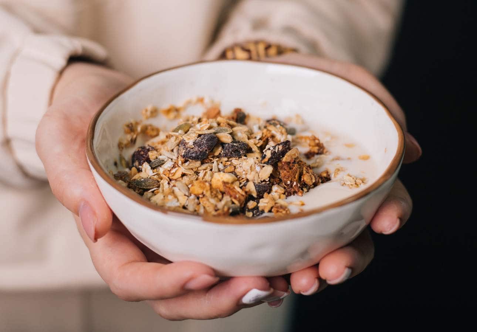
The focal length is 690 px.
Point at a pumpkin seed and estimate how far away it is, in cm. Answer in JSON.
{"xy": [145, 183], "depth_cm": 33.1}
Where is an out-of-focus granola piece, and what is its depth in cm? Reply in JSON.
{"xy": [312, 145], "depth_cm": 36.8}
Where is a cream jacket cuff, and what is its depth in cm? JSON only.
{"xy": [36, 90], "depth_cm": 41.7}
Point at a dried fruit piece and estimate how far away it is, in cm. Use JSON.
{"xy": [200, 147], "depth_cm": 33.6}
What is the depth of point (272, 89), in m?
0.41
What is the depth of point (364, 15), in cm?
56.2
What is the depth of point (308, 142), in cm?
37.3
